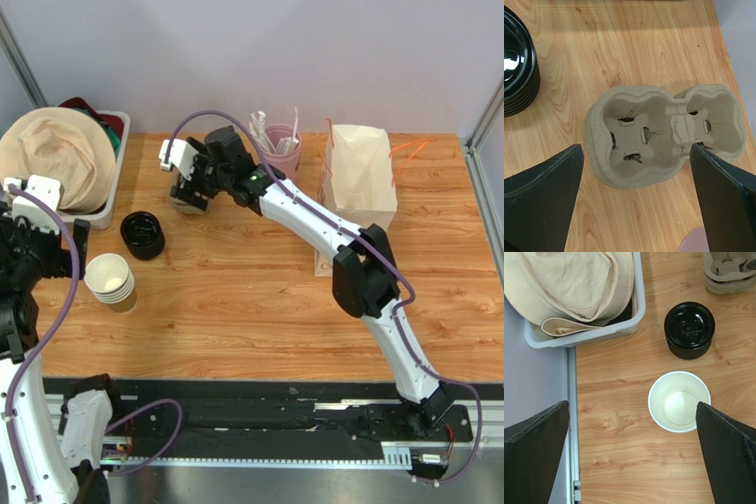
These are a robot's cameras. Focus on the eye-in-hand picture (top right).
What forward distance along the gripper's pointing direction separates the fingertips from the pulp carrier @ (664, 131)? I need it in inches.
To be level with the pulp carrier @ (664, 131), the gripper must still advance 3.3 inches.
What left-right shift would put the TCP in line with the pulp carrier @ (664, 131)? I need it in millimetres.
The side-to-side move that centers the gripper on the pulp carrier @ (664, 131) is 32 millimetres right.
